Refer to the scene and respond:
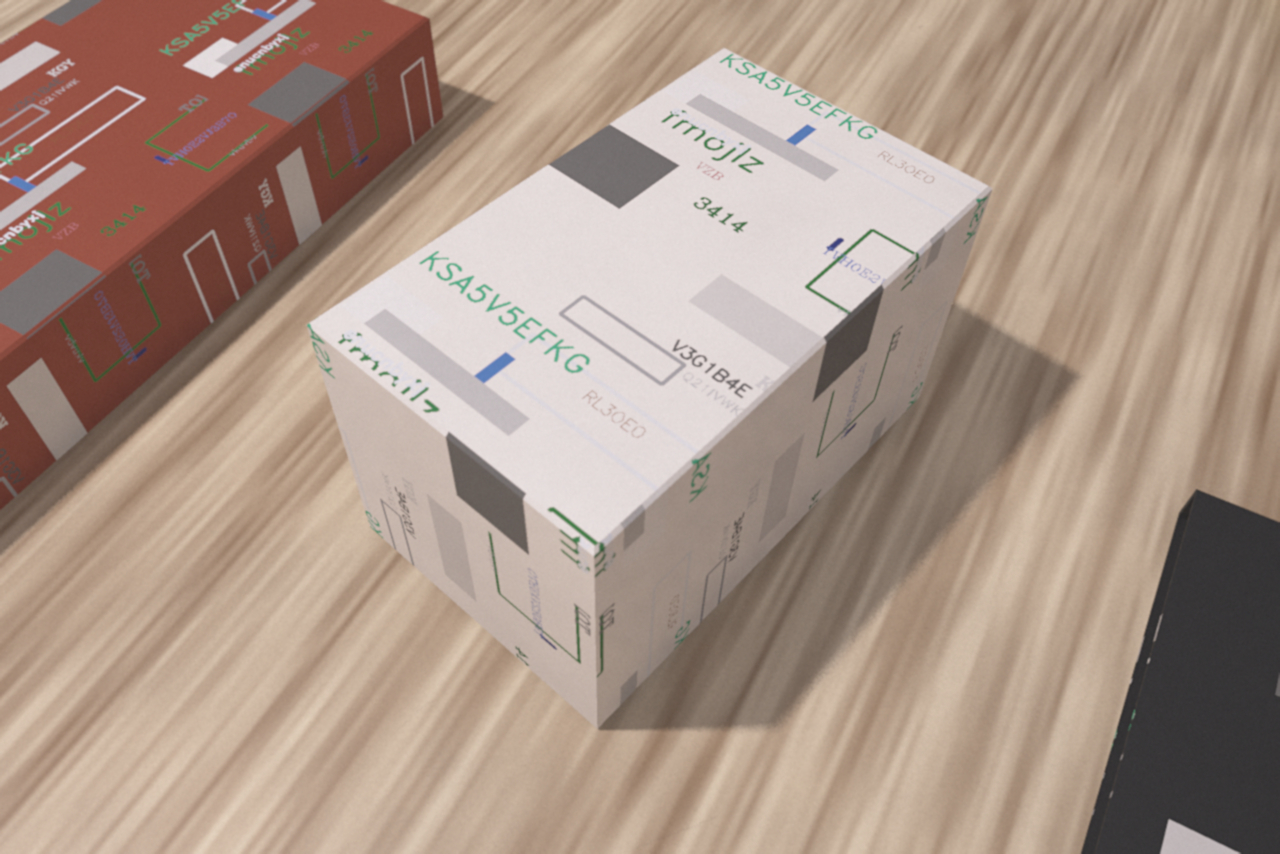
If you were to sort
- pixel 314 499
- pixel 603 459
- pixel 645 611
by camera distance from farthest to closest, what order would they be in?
pixel 314 499
pixel 645 611
pixel 603 459

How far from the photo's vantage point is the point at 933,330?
9.78 inches

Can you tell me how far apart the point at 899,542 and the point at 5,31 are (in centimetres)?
32.8

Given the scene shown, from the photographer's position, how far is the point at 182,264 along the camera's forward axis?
0.266m

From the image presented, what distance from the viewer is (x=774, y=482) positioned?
0.219m

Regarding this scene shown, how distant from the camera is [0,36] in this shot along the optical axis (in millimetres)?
360

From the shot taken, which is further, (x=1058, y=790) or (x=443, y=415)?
(x=1058, y=790)

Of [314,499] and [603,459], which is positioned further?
[314,499]

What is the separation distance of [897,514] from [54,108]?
0.765 feet

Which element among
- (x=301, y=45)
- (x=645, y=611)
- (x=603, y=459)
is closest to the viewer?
(x=603, y=459)

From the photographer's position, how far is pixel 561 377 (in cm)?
18.8

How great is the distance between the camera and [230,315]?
28.7 cm

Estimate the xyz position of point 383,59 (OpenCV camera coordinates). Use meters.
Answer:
(-0.070, -0.100, 0.301)

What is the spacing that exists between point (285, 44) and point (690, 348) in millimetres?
176

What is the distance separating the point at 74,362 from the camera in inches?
9.80

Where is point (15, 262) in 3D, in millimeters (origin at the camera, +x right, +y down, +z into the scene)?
(-140, -37, 248)

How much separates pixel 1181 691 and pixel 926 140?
185mm

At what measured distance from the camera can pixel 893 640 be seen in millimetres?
234

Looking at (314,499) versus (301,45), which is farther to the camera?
(301,45)

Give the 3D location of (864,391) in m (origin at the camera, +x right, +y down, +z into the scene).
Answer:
(0.047, -0.007, 0.233)

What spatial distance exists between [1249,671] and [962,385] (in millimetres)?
92

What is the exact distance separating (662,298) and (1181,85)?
249 mm

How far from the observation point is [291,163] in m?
0.285
